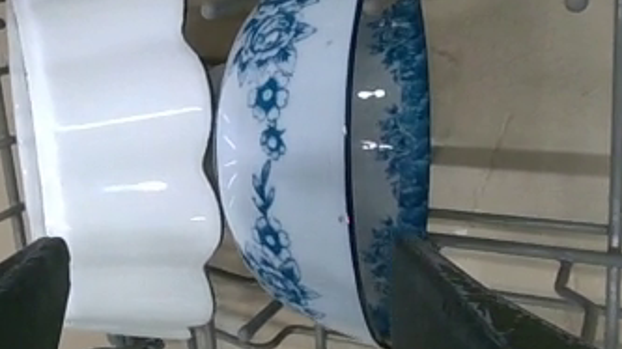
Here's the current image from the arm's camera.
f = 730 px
Input: Verify: TCP axis passes within 1.3 in of the blue floral bowl at (314,144). Write 1 for yes and 0 for no.
Output: 1
Input: How far to go forward till I'm level with the blue floral bowl at (314,144) in inches?
Output: about 1.0 in
Input: Tell me the sideways distance I'd have to cover to line up with the white scalloped bowl at (118,144). In inches, please.
Output: 1.2 in left
Input: How far must I push the gripper forward so the fingertips line up with the white scalloped bowl at (118,144) in inches?
Output: about 1.9 in
